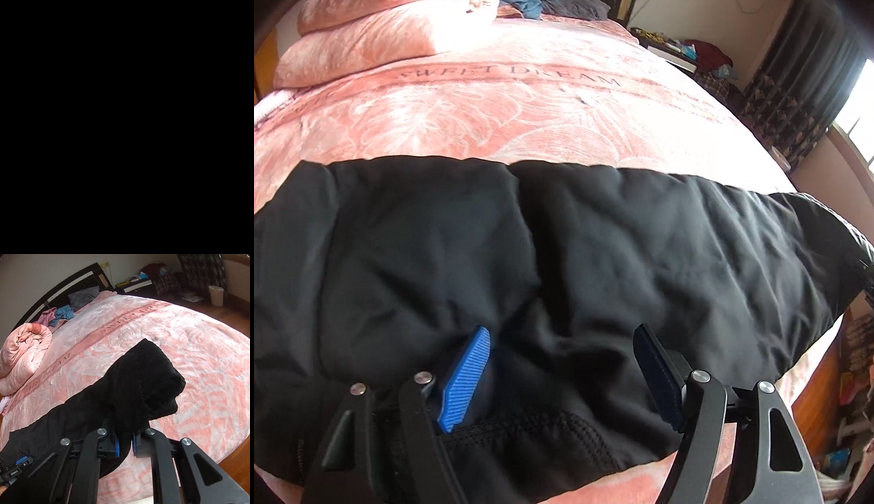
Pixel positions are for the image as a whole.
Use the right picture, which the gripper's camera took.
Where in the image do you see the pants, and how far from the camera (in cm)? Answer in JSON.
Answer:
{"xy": [561, 245], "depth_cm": 14.9}

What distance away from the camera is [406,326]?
0.112 metres

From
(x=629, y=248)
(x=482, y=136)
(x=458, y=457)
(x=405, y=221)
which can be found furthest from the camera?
(x=482, y=136)

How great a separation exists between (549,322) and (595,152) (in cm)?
18.3

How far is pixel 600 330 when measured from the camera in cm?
14.1

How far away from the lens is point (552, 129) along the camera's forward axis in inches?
9.83

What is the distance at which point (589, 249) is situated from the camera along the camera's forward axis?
0.154 m

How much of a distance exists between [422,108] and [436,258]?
0.237 meters

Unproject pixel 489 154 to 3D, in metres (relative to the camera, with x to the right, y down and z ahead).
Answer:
(-0.070, -0.092, 0.211)

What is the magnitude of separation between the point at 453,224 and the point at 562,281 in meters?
0.075

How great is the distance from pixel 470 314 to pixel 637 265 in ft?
0.372

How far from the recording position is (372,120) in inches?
8.29

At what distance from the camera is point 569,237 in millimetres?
151

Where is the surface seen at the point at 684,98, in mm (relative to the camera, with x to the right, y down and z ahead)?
(291, -373, 458)

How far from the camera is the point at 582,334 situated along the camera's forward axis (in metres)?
0.136

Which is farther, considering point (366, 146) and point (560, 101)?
point (560, 101)

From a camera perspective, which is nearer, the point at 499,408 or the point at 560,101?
the point at 499,408

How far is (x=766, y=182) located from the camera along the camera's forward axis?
1.166 ft
